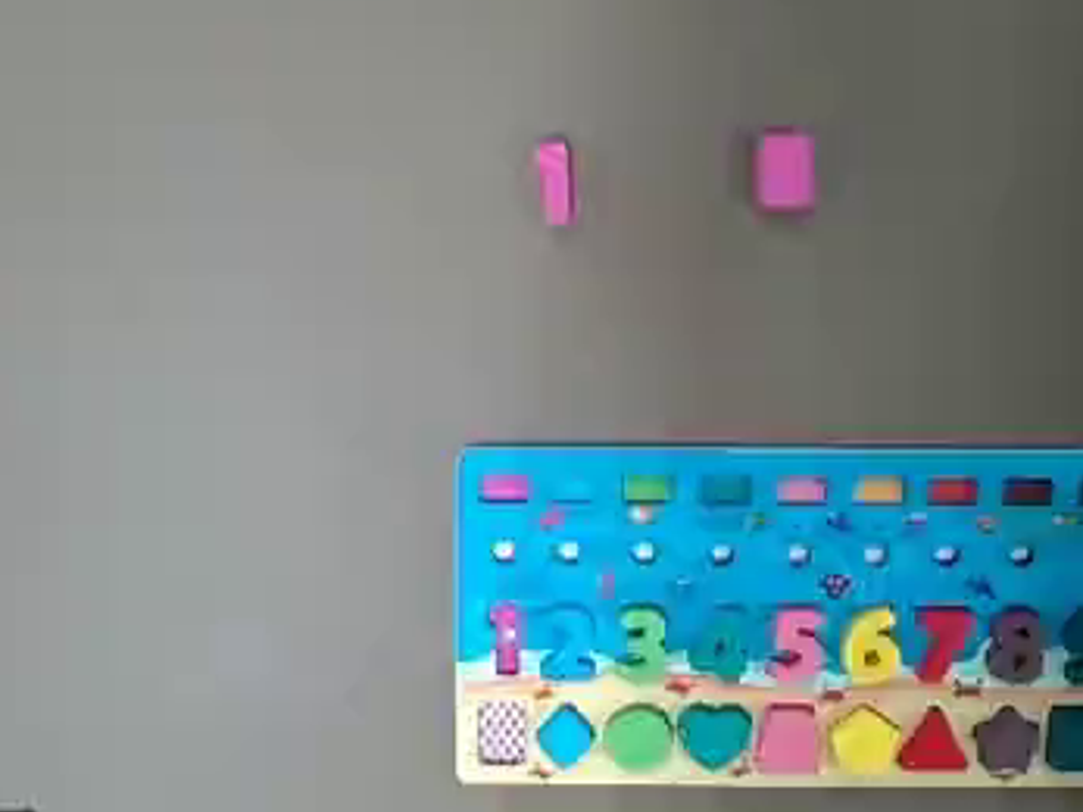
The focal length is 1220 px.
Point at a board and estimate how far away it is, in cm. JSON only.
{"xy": [906, 610], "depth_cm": 61.6}
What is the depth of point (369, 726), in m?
0.633
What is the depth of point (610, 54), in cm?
57.1
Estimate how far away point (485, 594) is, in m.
0.617
